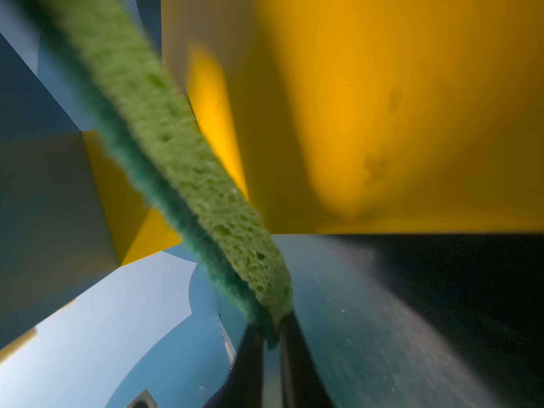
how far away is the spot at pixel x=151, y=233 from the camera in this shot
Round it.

About 14 inches.

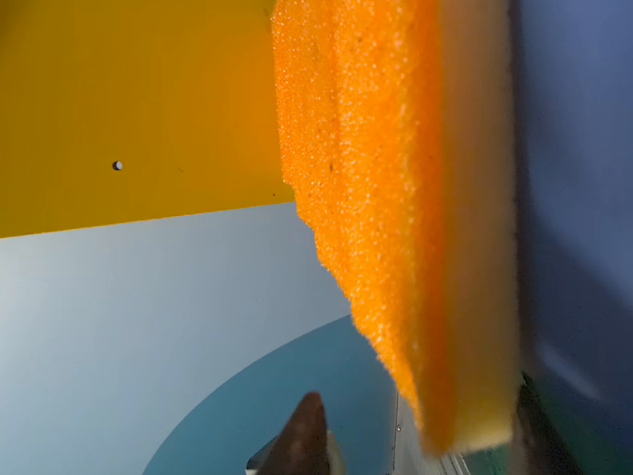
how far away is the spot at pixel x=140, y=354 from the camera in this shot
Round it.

About 25 inches.

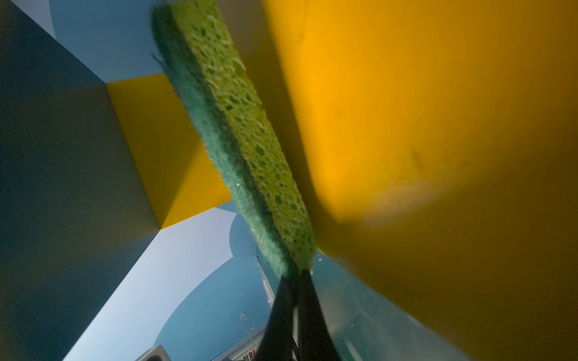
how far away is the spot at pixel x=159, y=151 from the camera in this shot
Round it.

About 11 inches.

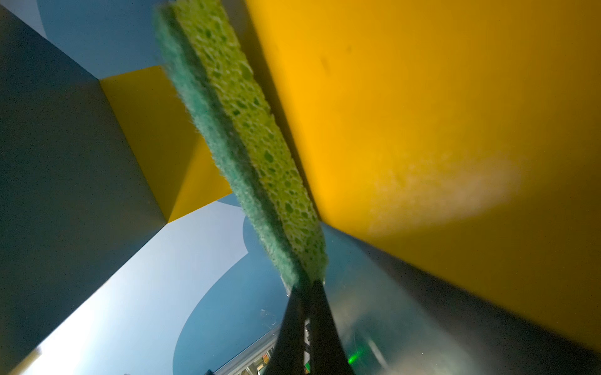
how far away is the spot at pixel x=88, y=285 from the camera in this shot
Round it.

About 5 inches.

